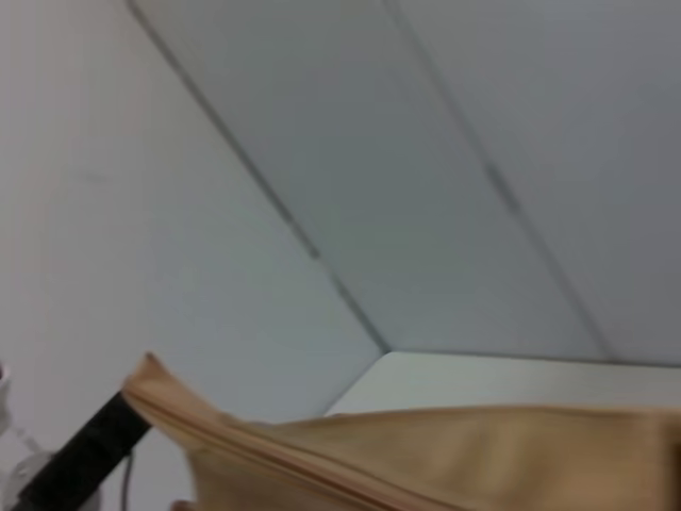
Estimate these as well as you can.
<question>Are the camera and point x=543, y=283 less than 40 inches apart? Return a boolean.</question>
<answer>True</answer>
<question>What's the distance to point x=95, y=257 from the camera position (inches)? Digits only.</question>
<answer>31.6</answer>
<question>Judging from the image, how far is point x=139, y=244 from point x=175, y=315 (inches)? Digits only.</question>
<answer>4.0</answer>
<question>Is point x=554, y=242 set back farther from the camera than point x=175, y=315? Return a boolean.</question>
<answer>False</answer>
